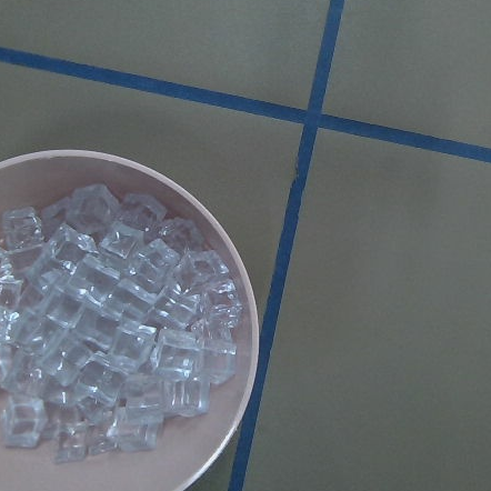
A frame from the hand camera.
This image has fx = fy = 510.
Range to the ice at [24, 413] (metres)? Answer in a sentence. I'd say 0.319 m.
Please check if the ice at [24, 413]'s width goes beyond 0.01 m. Answer yes or no. yes
